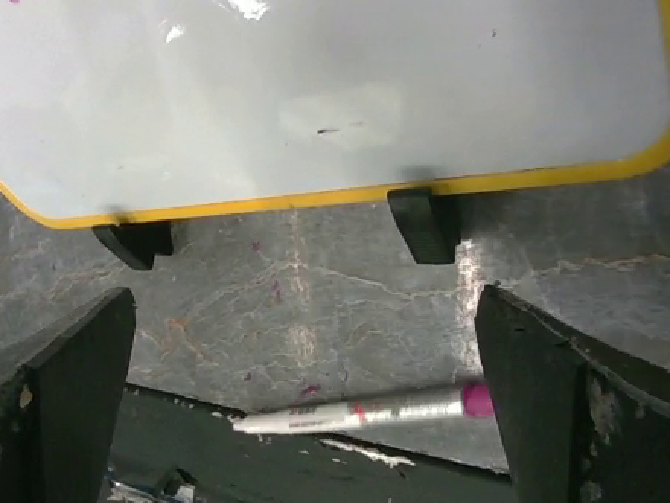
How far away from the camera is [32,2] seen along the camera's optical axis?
18.2 centimetres

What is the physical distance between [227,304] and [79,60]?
12.6 centimetres

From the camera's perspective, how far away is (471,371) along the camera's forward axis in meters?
0.22

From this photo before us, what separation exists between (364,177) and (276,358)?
114 mm

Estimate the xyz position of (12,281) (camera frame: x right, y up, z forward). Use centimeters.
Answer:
(-21.1, -1.9, 38.2)

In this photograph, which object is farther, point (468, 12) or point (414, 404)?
point (414, 404)

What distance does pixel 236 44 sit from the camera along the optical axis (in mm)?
164

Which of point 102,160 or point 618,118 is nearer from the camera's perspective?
point 618,118

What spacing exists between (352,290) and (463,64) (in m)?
0.12

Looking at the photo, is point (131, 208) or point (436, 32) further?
point (131, 208)

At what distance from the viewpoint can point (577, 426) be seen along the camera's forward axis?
0.10 meters

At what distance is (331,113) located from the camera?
17.0 cm

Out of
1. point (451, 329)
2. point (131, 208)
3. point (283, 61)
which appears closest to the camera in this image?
point (283, 61)

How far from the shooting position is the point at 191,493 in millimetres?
319

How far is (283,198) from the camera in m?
0.21

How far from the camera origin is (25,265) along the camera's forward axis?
0.37m

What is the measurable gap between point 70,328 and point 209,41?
0.09m

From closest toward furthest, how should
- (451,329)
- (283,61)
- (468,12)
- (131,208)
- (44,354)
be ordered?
(44,354)
(468,12)
(283,61)
(451,329)
(131,208)

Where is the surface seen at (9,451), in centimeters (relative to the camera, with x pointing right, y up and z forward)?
(-4.8, -3.0, 8.6)

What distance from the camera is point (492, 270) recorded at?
8.03 inches

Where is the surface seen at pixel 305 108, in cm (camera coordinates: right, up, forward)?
(-0.9, 4.2, 17.3)

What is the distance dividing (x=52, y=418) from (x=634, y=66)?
5.29 inches

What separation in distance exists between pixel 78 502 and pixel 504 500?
15.8 centimetres
